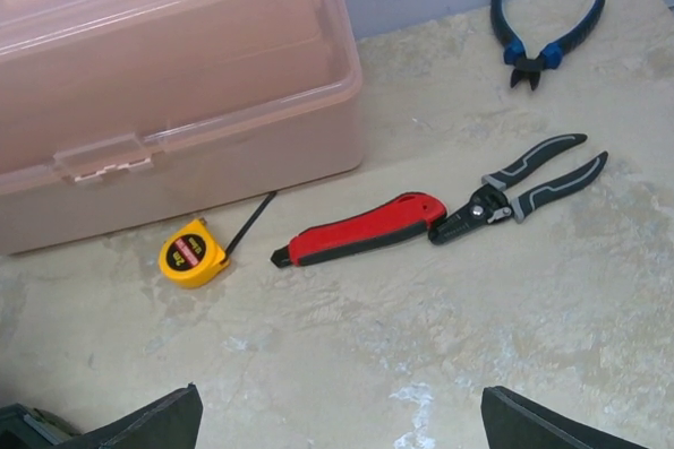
Q: How far does the hand need to go straight ahead to be even with the case located at (74, 117)? (in millimetres) Tell me briefly.
A: 271 mm from the fingertips.
Q: Teleop check — nudging the hand 100 mm forward, would it still be short of the lid located at (8, 81)? Reply YES or NO.
A: YES
Q: lateral offset of the case located at (74, 117) from the gripper fingers? (in millimetres) Tell me briefly.
A: 201 mm left, more or less.
Q: If I wanted my jaws lined up with the lid located at (8, 81), how far would I slide sideways? (in millimetres) Tell me briefly.
A: Roughly 232 mm left for the lid located at (8, 81).
